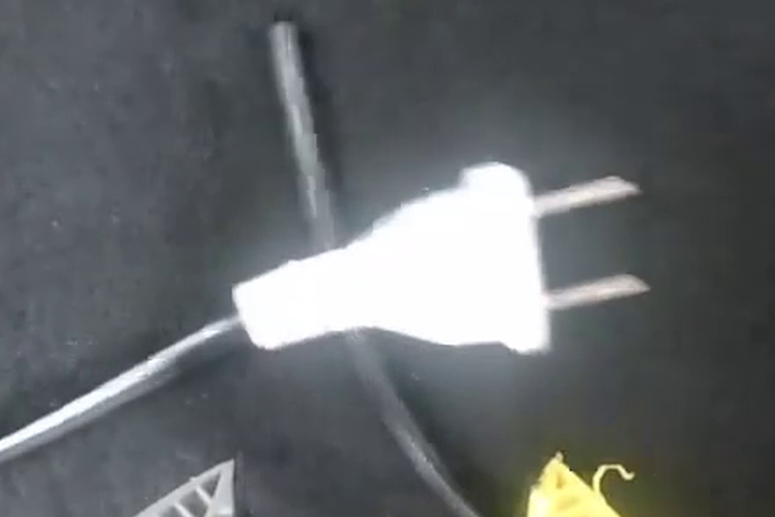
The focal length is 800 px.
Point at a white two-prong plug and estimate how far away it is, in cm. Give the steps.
Location: (424, 282)
Edges: (433, 342), (435, 193)
Apparent span = √((435 - 433)² + (342 - 193)²) = 149 px
Actual span ≈ 2.3 cm
Depth = focal length × actual span / apparent span = 800 × 2.3 / 149 = 12.3 cm
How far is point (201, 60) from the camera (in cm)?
11.9
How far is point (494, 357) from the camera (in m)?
0.127
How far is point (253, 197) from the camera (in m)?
0.123
